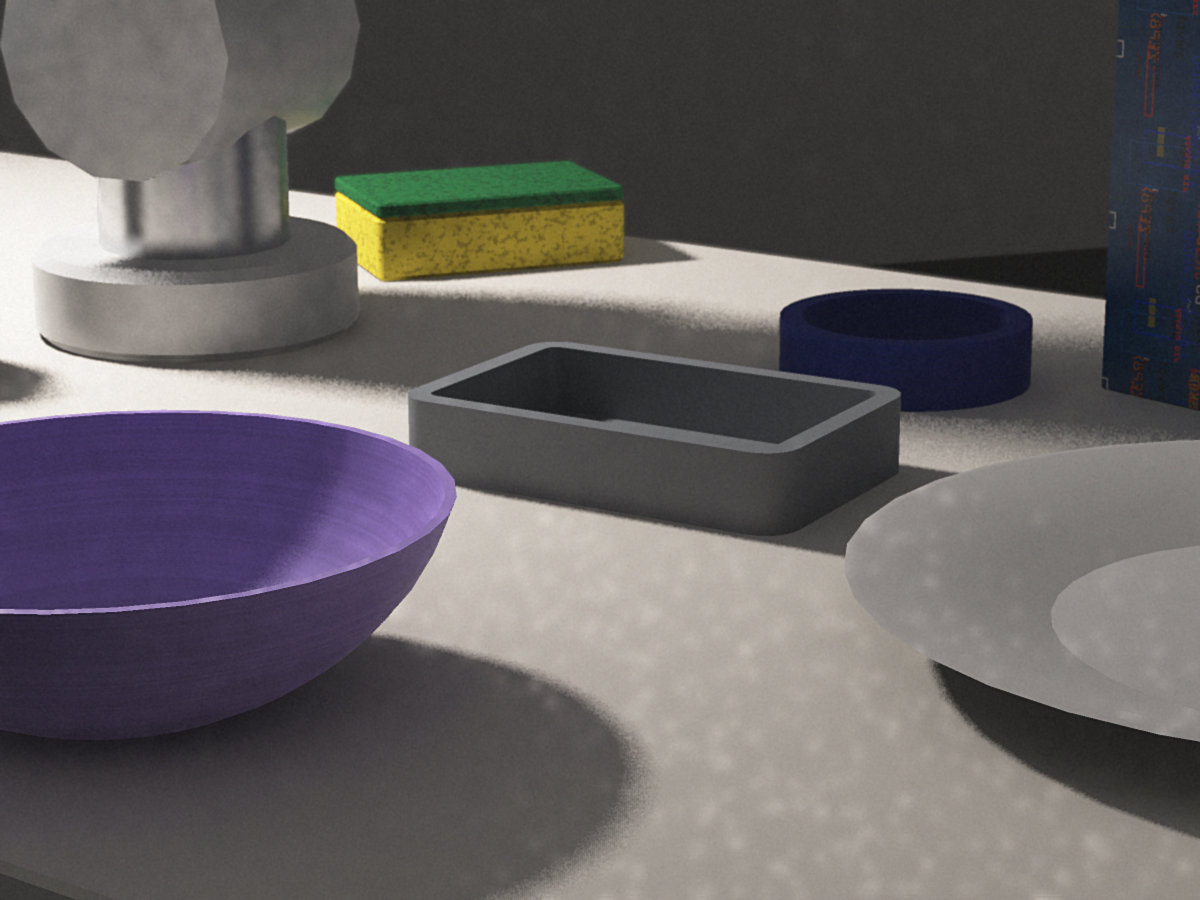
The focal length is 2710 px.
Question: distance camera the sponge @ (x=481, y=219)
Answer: 117.1 cm

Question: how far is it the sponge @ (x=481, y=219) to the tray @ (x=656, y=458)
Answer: 36.4 cm

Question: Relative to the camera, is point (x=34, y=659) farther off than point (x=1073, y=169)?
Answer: no

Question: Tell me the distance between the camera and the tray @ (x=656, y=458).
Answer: 82.9 cm

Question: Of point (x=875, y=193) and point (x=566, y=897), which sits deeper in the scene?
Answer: point (x=875, y=193)

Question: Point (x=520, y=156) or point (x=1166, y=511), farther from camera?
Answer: point (x=520, y=156)

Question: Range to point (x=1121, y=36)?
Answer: 94.6 cm

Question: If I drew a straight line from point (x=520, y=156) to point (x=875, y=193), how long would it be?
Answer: 57.0 cm

